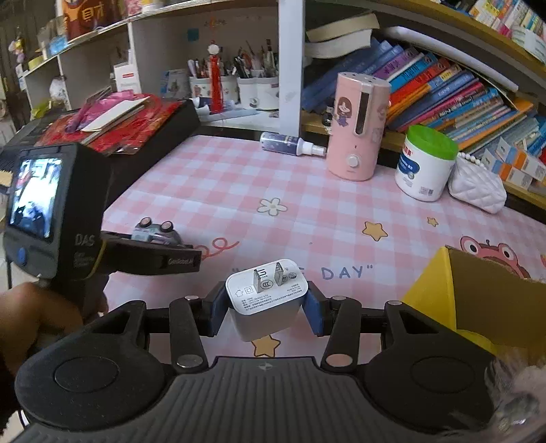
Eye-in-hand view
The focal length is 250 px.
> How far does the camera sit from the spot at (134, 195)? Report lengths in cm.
approx. 36.6 cm
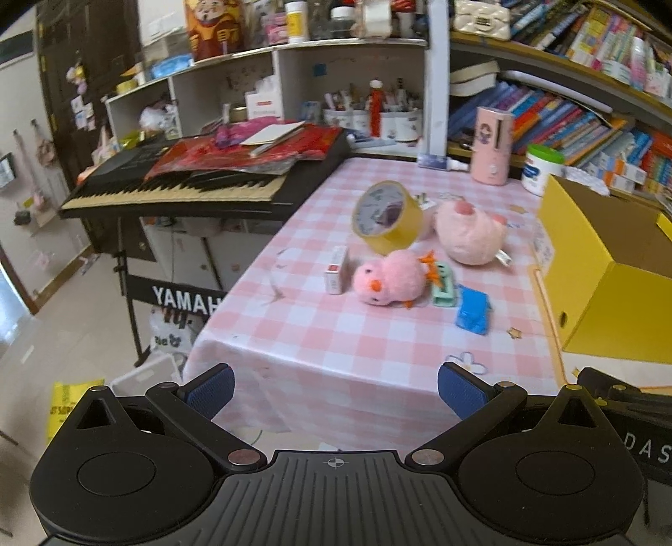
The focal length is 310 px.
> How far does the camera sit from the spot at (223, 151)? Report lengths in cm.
approx. 61.8 cm
